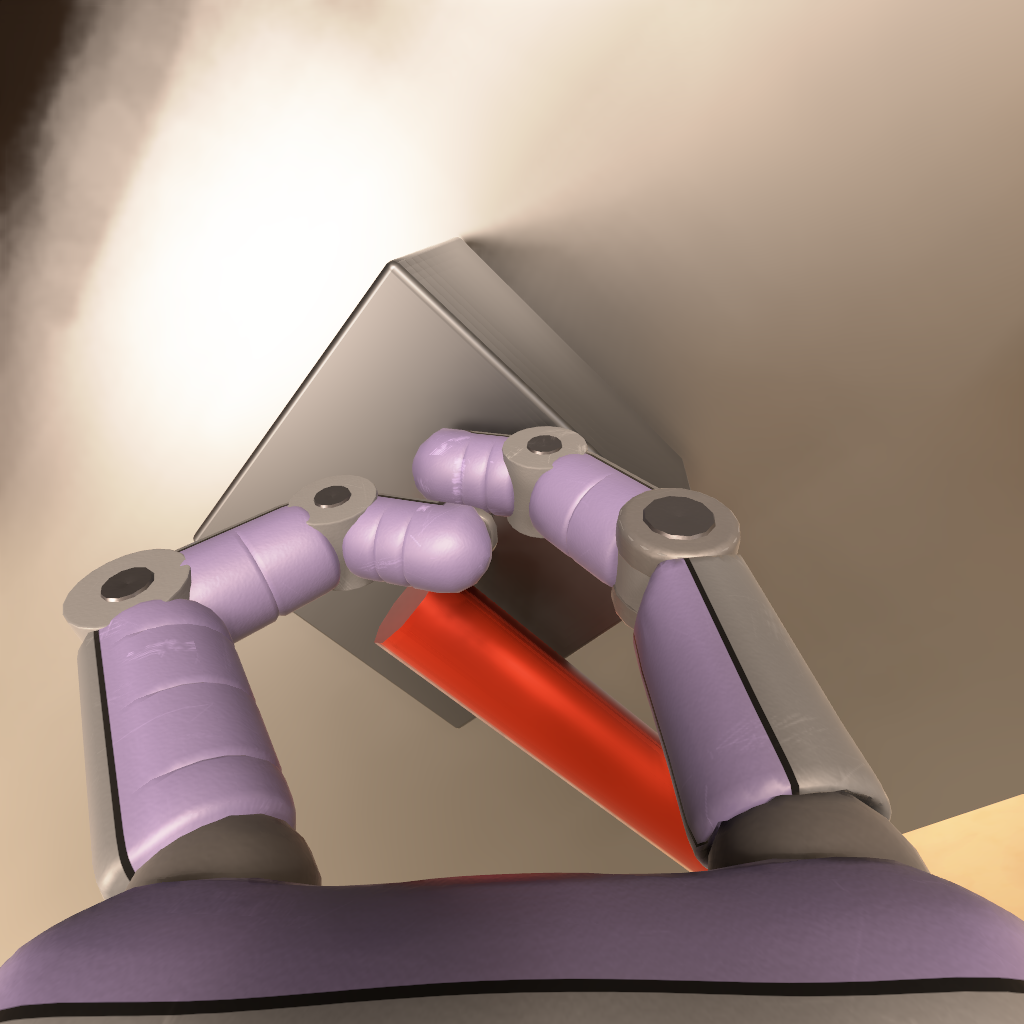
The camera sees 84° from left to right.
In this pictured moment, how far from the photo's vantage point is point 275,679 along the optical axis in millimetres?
276

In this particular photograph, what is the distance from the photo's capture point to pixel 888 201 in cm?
14.5

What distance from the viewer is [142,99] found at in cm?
15.8

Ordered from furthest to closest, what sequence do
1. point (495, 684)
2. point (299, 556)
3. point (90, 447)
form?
point (90, 447)
point (495, 684)
point (299, 556)

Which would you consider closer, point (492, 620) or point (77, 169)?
point (492, 620)

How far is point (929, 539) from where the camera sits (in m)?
0.19

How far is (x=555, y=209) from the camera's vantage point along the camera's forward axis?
15.7 cm

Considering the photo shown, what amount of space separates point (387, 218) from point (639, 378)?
0.09m

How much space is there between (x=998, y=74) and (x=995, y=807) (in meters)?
1.82

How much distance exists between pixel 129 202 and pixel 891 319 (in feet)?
0.75

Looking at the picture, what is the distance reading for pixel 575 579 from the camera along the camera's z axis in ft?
0.47

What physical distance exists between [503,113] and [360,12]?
42 mm

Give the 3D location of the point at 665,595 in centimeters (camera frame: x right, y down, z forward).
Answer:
(2.1, 1.2, 7.9)

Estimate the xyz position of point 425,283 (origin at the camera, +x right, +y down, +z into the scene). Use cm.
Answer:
(-1.8, -4.8, 11.7)

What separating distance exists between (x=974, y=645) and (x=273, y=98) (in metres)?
0.29

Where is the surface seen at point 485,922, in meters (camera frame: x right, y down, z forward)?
(-0.002, 0.029, 0.039)

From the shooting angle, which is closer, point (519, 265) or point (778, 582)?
point (519, 265)

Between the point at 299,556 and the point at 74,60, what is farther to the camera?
the point at 74,60

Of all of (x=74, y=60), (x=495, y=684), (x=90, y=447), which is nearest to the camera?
(x=495, y=684)

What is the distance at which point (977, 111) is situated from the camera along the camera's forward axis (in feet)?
0.44

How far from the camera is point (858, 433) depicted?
0.17 meters

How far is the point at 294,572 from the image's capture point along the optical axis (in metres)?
0.10

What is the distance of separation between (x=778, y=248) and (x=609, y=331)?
0.05 m
